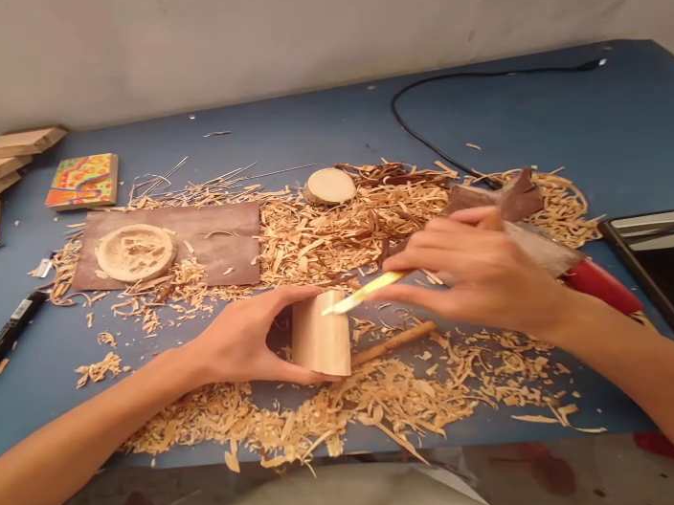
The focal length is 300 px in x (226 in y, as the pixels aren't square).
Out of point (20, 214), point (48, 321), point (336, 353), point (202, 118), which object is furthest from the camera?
point (202, 118)

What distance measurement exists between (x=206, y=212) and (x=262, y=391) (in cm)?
27.1

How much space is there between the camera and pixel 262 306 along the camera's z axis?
232mm

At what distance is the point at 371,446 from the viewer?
247mm

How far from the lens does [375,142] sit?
0.439 meters

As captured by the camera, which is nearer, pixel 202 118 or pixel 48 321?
pixel 48 321

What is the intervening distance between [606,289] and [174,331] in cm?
40.8

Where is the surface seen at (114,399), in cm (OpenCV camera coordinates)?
(-17.8, 15.9, 19.9)

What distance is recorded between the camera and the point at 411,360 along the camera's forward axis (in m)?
0.294

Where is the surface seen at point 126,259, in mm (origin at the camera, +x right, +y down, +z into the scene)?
(-240, 9, 304)

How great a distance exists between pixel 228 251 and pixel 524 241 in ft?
0.978

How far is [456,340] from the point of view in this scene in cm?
30.9

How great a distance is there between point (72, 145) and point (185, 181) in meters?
0.231

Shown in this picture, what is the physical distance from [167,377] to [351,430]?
17.0 cm

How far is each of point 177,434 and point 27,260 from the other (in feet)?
1.103

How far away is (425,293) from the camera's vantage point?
0.235 metres

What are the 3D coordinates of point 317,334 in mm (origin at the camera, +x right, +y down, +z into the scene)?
(-17, 90, 242)

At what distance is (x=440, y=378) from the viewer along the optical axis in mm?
289

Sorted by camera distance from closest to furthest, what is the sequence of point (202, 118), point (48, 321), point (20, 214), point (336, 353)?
1. point (336, 353)
2. point (48, 321)
3. point (20, 214)
4. point (202, 118)

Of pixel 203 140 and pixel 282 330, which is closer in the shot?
pixel 282 330

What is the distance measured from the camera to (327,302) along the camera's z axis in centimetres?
24.3

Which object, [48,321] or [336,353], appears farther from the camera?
[48,321]

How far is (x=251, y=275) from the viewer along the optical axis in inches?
12.46
